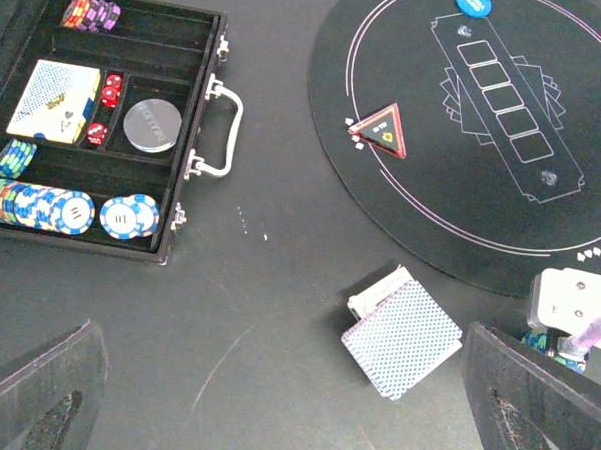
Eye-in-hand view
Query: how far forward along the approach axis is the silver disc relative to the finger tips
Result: 0.34 m
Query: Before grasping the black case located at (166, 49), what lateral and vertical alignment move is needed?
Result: Left 0.14 m, up 0.05 m
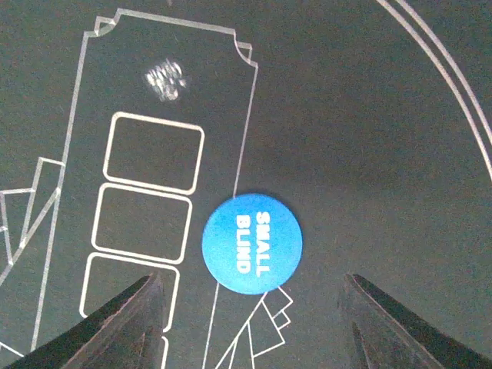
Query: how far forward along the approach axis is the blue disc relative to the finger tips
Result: 0.05 m
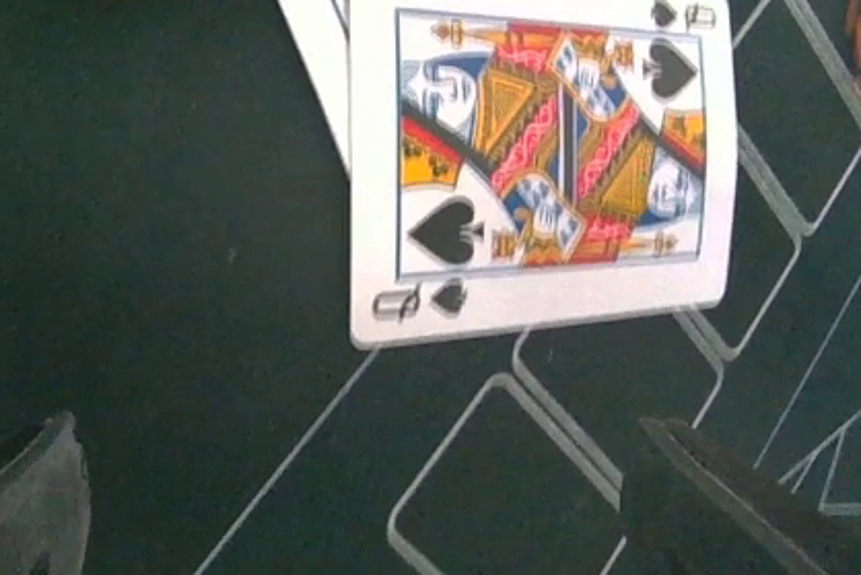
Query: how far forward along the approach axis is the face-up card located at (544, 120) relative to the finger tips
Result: 0.06 m
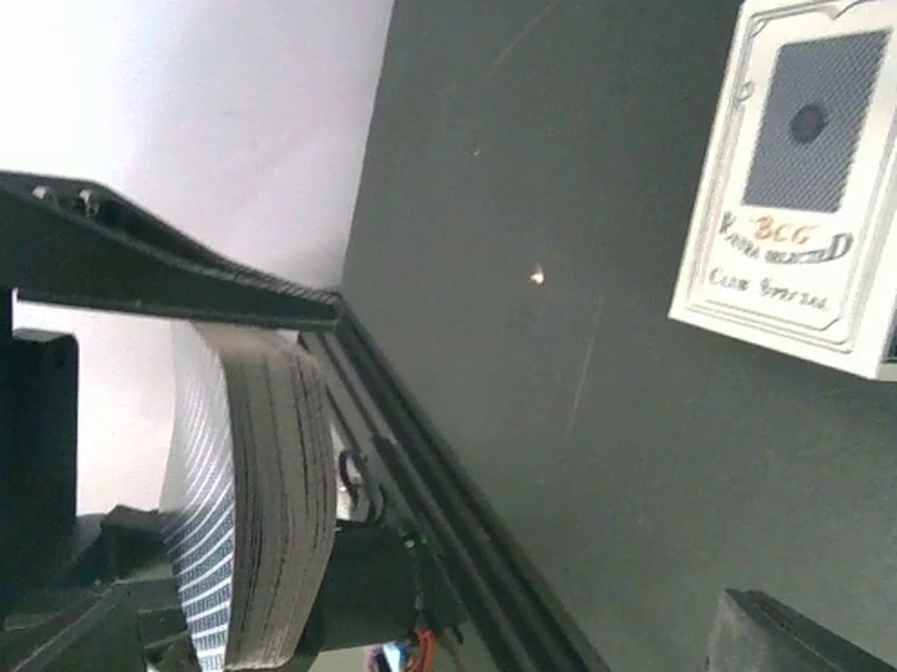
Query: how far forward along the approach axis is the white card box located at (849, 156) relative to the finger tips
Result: 0.10 m
